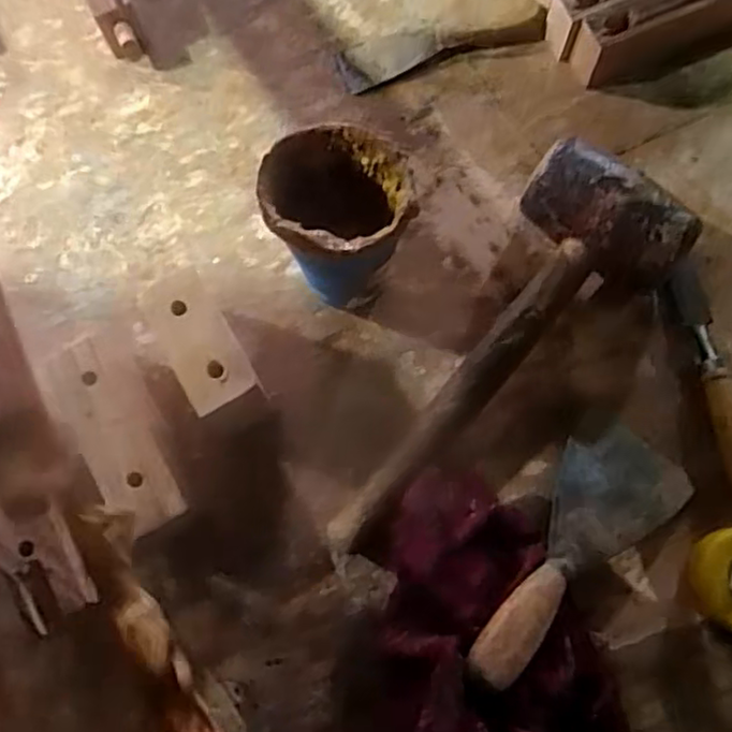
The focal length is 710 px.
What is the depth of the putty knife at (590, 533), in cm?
42.2
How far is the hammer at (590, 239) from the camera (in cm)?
46.2
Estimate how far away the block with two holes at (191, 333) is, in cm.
42.8
